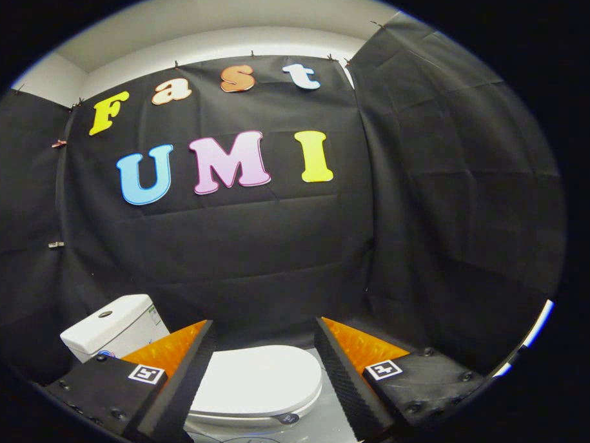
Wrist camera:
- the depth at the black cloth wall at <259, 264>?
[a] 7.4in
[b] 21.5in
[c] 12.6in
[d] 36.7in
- d
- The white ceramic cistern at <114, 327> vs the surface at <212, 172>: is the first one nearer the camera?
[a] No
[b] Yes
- b
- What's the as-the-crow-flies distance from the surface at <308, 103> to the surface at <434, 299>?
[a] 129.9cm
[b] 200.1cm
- a
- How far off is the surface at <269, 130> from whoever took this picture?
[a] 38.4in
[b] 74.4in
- a
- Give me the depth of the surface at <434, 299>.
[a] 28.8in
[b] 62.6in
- a
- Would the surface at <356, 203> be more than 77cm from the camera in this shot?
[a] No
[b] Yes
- b
